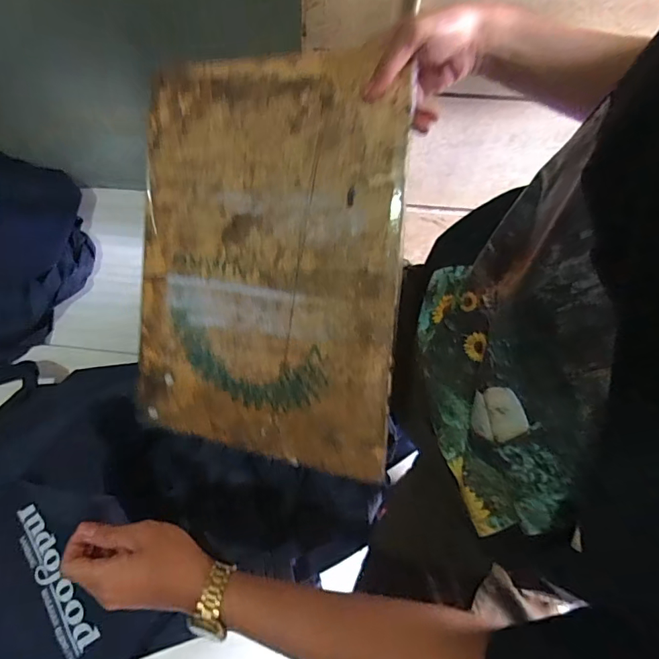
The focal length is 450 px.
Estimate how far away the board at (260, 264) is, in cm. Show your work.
Edges: (304, 52), (276, 459)
Real size: about 41.6 cm
Apparent size = sqrt((304 - 276)^2 + (459 - 52)^2) = 408 px
Depth = focal length * real size / apparent size = 450 * 41.6 / 408 = 45.9 cm
